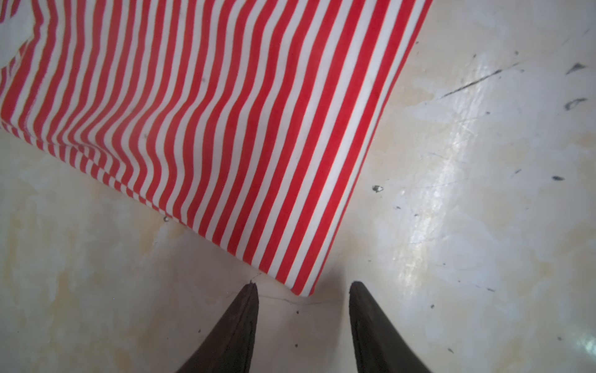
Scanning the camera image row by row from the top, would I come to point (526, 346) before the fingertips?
No.

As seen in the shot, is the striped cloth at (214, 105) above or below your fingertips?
The striped cloth at (214, 105) appears above the fingertips in the shot.

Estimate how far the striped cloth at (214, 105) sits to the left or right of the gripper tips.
I'd say 4.7 cm left.

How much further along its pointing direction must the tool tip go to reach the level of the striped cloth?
The striped cloth: 5.9 cm.

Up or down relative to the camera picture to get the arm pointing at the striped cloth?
Up, as the camera sees it.

